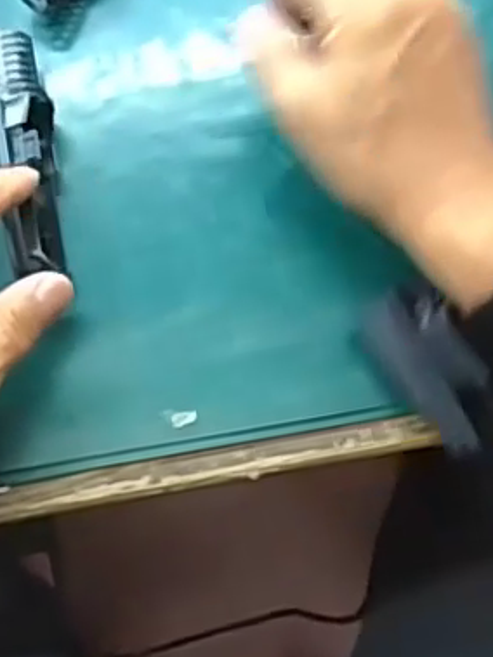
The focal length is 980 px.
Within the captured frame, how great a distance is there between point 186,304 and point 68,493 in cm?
9.4

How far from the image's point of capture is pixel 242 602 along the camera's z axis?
1168 mm

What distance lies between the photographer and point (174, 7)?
474 mm

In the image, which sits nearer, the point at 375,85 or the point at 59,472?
the point at 375,85

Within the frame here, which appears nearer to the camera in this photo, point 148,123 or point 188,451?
point 188,451

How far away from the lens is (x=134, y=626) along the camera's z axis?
3.818ft

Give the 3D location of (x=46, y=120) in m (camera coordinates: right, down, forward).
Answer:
(-0.092, -0.096, 0.440)

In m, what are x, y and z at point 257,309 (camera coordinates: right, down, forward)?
(0.005, -0.009, 0.428)

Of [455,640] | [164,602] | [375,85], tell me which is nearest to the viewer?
[375,85]

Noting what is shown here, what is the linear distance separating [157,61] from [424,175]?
0.567ft

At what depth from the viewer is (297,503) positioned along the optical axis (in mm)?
1168

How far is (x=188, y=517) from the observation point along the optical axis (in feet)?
3.864

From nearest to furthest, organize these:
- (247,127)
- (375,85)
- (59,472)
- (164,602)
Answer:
(375,85) → (59,472) → (247,127) → (164,602)

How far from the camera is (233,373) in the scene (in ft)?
1.377

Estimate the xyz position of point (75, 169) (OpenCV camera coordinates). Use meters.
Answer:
(-0.080, -0.075, 0.450)

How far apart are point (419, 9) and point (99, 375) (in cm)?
20.0

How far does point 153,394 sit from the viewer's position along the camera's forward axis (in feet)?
1.371

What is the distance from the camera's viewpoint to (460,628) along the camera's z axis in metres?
0.563

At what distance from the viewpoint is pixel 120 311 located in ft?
1.420

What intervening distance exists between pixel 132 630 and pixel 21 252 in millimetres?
842

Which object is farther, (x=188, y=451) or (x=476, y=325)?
(x=188, y=451)

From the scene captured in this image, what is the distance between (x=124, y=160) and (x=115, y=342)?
0.288 feet

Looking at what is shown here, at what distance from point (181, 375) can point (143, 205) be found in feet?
0.271
